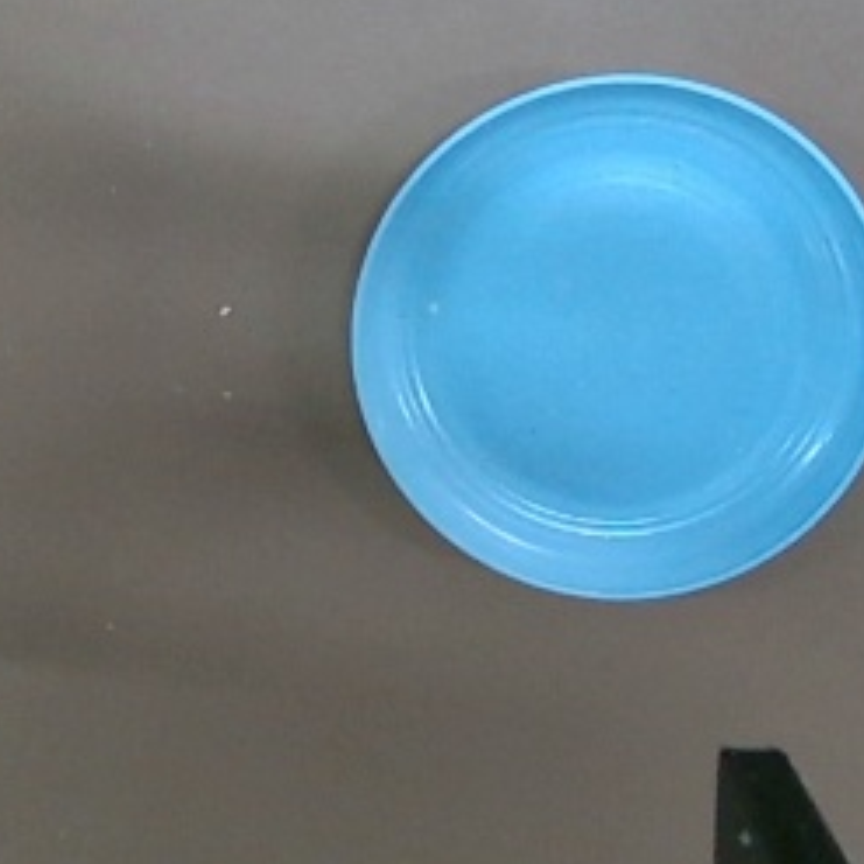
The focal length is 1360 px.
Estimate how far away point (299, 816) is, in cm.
56.8
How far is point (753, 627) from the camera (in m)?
0.542
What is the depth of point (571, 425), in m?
0.521
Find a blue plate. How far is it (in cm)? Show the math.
Location: (624, 337)
Endpoints: (626, 78), (626, 596)
Size in pixels = 596 − 78 = 518 px
Actual size ≈ 19.7 cm
Depth = focal length × actual size / size in pixels = 1360 × 19.7 / 518 = 51.7 cm
